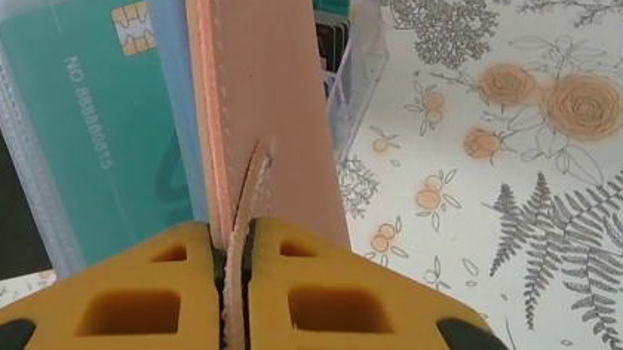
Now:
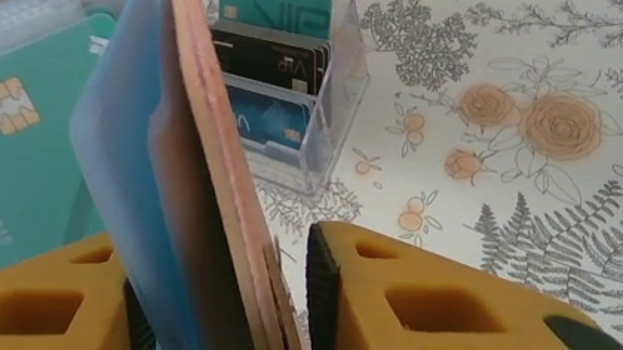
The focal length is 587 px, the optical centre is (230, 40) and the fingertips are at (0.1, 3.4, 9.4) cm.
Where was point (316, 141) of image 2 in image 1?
[335, 118]
